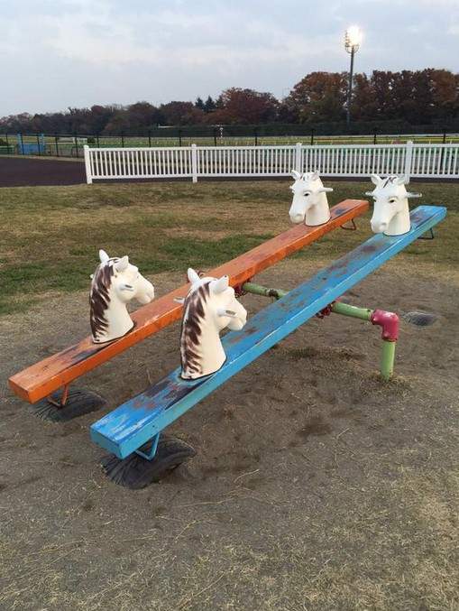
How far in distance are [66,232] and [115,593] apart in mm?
7822

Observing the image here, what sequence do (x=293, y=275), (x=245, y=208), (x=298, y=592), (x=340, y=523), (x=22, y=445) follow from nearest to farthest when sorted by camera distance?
(x=298, y=592) < (x=340, y=523) < (x=22, y=445) < (x=293, y=275) < (x=245, y=208)

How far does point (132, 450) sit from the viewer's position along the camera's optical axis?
2.32 m

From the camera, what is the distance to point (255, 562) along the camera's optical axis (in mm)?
2102

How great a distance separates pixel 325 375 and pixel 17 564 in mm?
2327

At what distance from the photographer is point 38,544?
2236 mm

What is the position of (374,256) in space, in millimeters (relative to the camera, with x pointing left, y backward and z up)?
(-1066, -3793, 357)

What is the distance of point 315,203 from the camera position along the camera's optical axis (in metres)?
4.46

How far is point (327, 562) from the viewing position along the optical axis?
2.09 m

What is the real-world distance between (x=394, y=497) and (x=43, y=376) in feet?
6.45

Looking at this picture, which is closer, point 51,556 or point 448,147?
point 51,556

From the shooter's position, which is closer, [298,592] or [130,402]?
[298,592]

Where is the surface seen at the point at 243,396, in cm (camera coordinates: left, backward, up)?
(-10, -350, -62)

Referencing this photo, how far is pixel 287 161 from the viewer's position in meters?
14.0

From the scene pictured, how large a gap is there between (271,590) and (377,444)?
1.21m

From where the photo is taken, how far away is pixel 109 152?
47.0 feet

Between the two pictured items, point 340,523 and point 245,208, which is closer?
point 340,523

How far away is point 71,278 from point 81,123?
7917 centimetres

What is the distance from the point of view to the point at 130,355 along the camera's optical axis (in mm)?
4246

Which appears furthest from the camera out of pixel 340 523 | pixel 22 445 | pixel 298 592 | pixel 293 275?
pixel 293 275

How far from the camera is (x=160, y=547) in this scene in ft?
7.22

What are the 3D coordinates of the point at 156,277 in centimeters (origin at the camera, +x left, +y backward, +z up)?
(93, -655, 35)

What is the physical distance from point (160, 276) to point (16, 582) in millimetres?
4770
